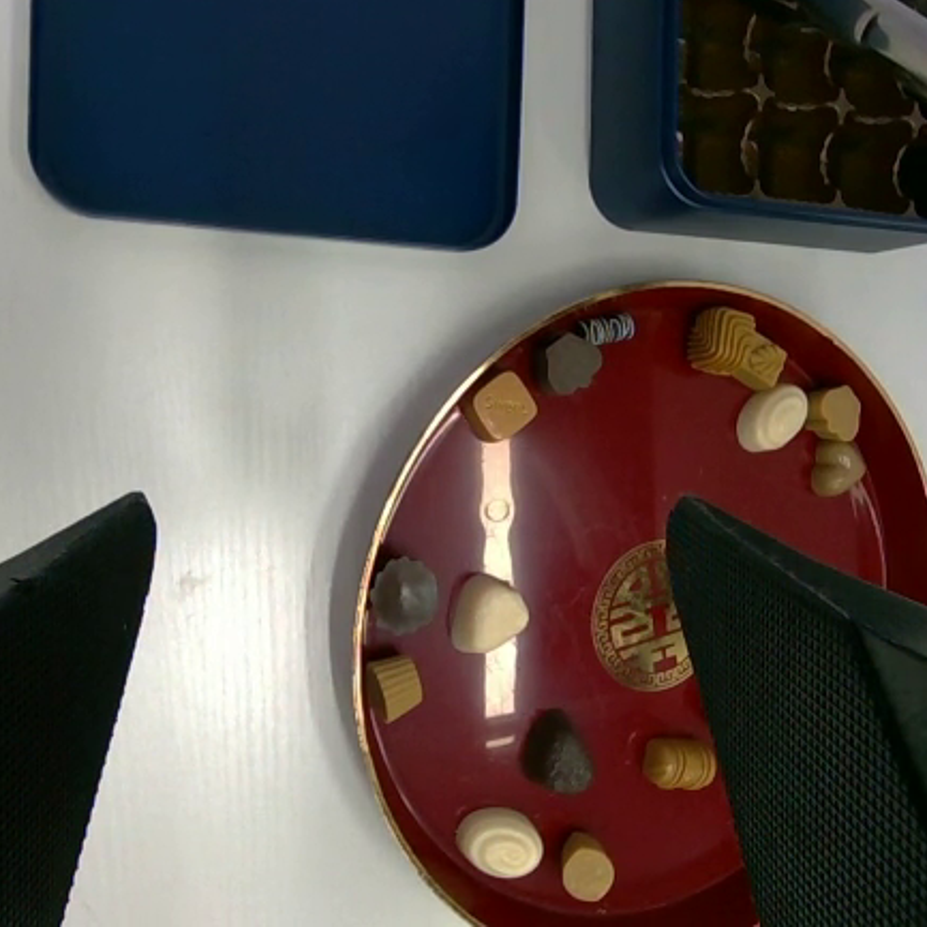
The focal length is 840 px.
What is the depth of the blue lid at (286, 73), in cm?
33.0
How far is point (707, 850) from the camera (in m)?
0.40
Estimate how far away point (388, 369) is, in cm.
34.6
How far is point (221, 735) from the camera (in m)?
0.33
